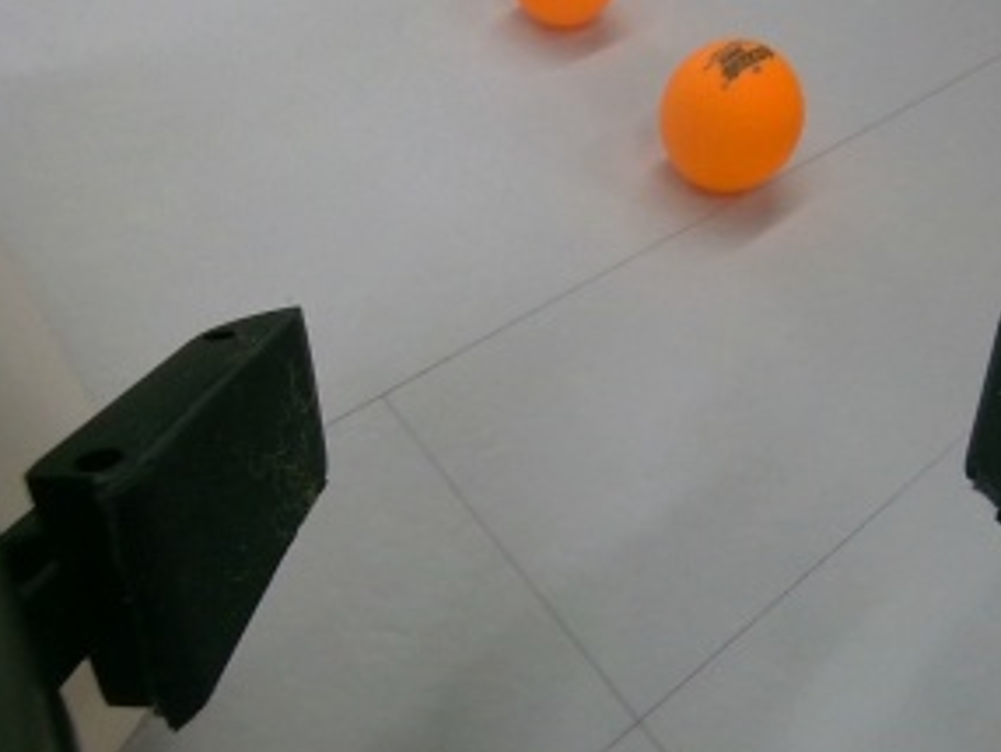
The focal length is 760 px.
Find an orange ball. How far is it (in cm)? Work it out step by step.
Position in the image: (736, 96)
Endpoints: (733, 40), (733, 190)
Apparent size = 190 - 40 = 150 px
True size: about 3.8 cm
Depth = focal length * true size / apparent size = 760 * 3.8 / 150 = 19.3 cm
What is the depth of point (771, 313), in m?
0.198
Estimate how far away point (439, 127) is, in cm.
23.5
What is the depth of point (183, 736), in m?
0.131
